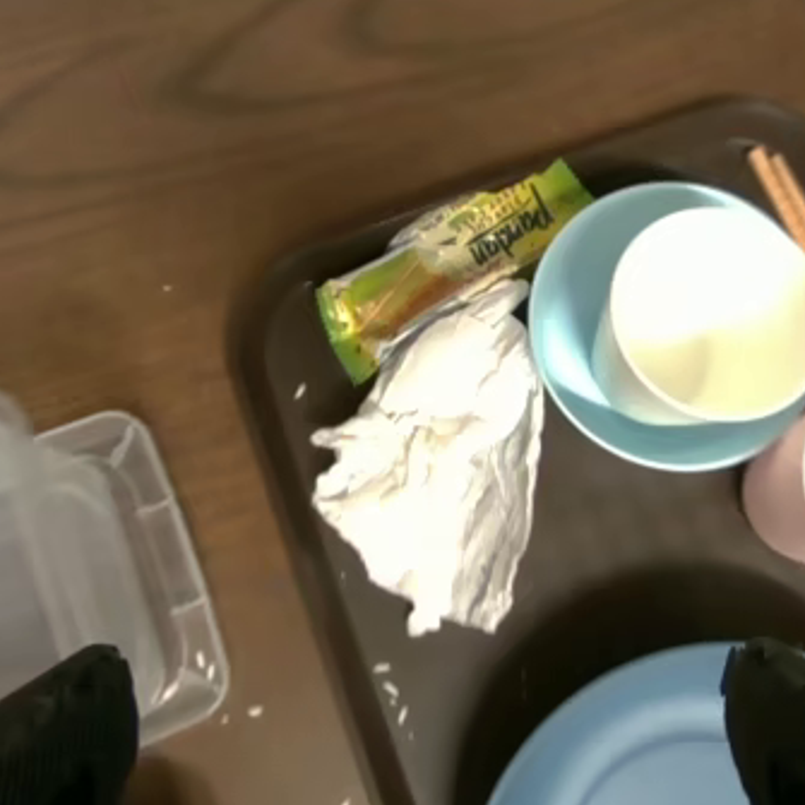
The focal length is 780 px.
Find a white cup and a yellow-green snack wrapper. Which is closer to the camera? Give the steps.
White cup: at (714, 332), depth ≈ 27.2 cm
Yellow-green snack wrapper: at (474, 241), depth ≈ 36.3 cm
Comparison: 27.2 < 36.3
Closer: white cup
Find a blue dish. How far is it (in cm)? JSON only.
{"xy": [702, 445], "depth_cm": 30.8}
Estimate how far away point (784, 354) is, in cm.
27.0
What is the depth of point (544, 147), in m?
0.384
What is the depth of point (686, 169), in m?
0.378
